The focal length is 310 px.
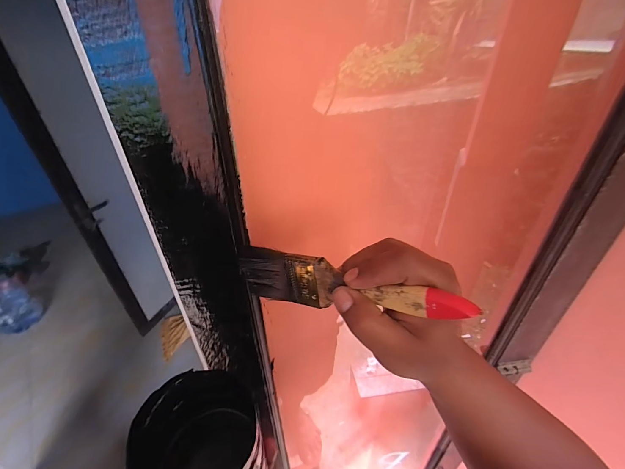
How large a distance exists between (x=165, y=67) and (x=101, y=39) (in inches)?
1.30

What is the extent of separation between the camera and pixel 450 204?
1.425 metres

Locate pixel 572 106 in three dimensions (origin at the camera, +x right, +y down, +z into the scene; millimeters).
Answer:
(743, -367, 896)

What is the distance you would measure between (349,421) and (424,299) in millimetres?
1516

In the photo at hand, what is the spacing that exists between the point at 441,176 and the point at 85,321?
7.869 feet

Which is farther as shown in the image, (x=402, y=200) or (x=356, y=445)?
(x=402, y=200)

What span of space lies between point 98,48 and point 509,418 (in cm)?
39.8

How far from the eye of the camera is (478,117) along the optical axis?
1.191m

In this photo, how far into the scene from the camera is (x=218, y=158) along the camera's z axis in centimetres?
22.2

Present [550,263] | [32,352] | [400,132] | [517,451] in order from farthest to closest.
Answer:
[400,132] > [32,352] > [550,263] > [517,451]

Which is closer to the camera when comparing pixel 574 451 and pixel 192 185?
pixel 192 185

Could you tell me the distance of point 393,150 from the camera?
2.394 m

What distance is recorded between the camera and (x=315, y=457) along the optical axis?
1193mm

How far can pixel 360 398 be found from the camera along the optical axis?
1.466 metres

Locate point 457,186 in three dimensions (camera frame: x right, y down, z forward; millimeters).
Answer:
(630, -209, 1360)

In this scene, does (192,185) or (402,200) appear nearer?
(192,185)

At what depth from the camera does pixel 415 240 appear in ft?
8.028

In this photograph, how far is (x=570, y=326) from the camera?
41.7 cm

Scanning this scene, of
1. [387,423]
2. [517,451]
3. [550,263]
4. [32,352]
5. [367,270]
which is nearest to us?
[367,270]

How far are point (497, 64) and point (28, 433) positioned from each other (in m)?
2.420

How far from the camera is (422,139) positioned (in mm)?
2146

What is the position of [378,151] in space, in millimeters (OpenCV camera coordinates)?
(523, -659, 2494)

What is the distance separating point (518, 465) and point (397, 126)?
2.312 m
